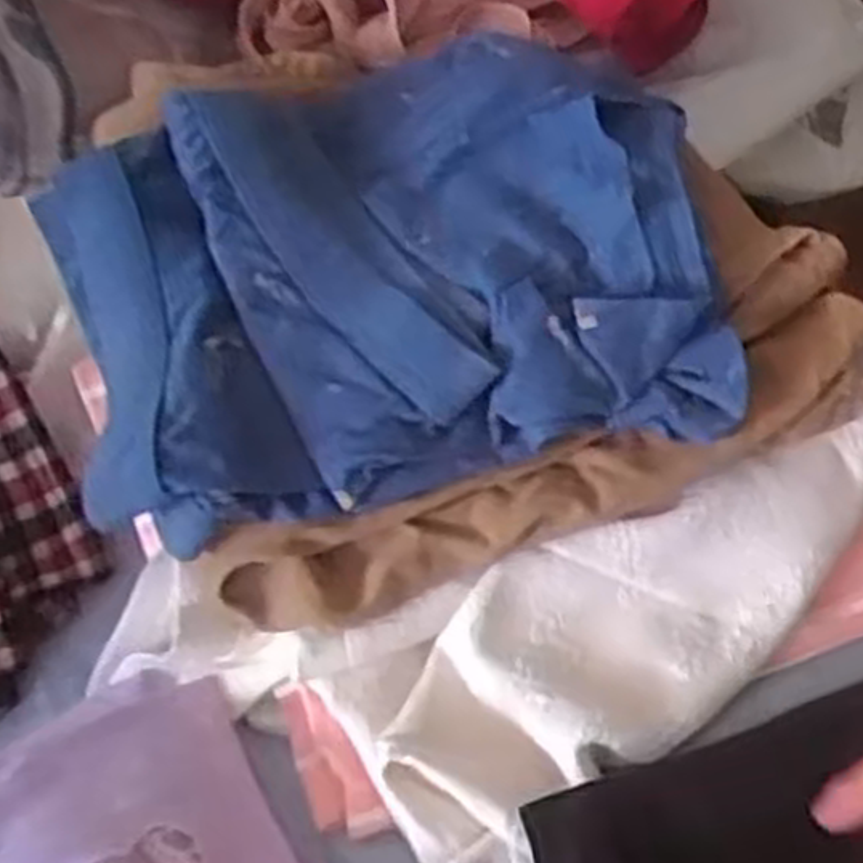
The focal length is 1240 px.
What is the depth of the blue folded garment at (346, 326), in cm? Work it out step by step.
Endpoints: (82, 484), (736, 334)
Real size ≈ 28.3 cm
Size in the image = √((736 - 82)² + (484 - 334)²) = 671 px
Distance from the camera = focal length · real size / size in the image = 1240 · 28.3 / 671 = 52.3 cm
